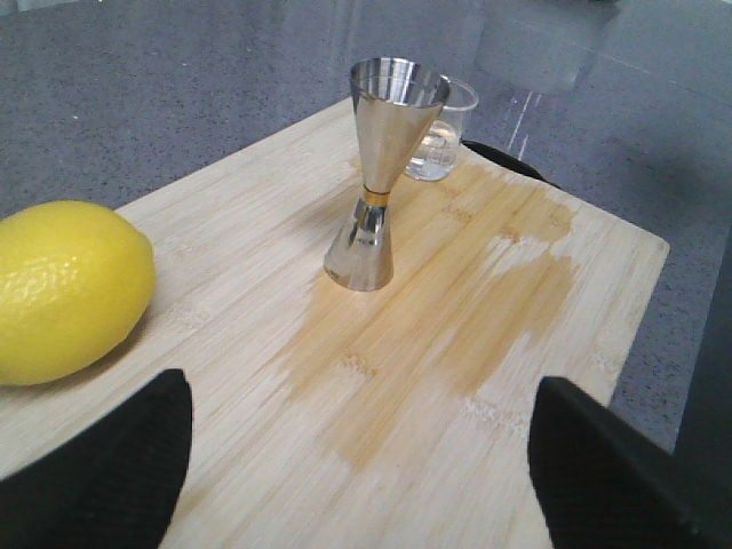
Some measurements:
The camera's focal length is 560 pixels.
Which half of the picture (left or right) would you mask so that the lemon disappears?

left

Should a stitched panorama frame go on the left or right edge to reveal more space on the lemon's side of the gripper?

left

